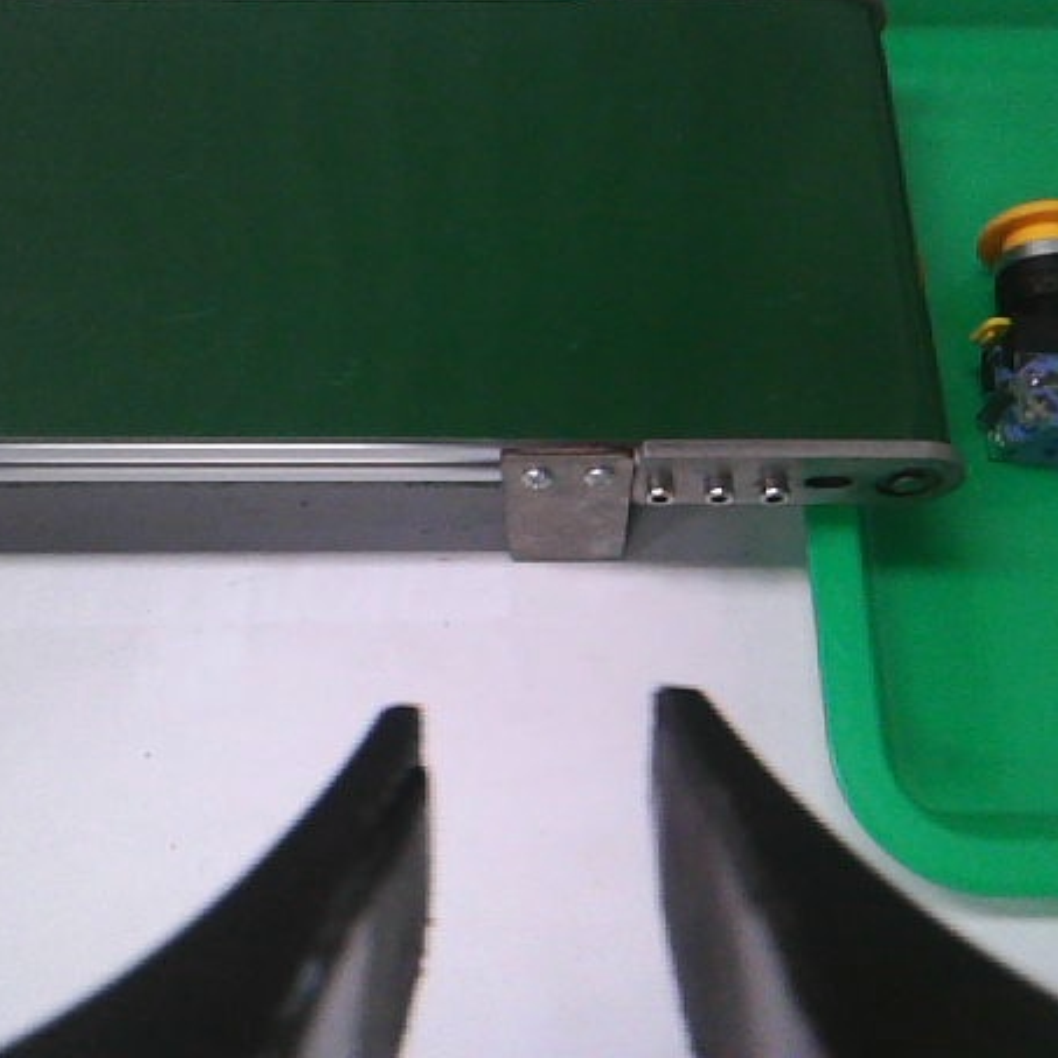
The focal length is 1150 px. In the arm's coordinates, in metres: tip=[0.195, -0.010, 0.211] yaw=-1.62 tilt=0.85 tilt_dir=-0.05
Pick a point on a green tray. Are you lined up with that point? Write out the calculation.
Green tray: pixel (1056, 648)
Going straight down, the gripper lands at: (559, 972)
Error right in the image: about 0.142 m
Error up in the image: about 0.083 m
Image right, in the arm's axes = (cos(yaw), sin(yaw)) = (cos(-1.62), sin(-1.62)) = (-0.049, -0.999)
Image up, in the arm's axes = (-sin(yaw), cos(yaw)) = (0.999, -0.049)
Move = error right * image right + error up * image up = 0.142 * (-0.049, -0.999) + 0.083 * (0.999, -0.049) = (0.076, -0.146) m
New position = tip + move = (0.195, -0.010) + (0.076, -0.146) = (0.271, -0.156) m
Distance to move = sqrt(0.076^2 + (-0.146)^2) = 0.165 m
Lined up (within 0.02 m)? 0.165 >= 0.02, so no
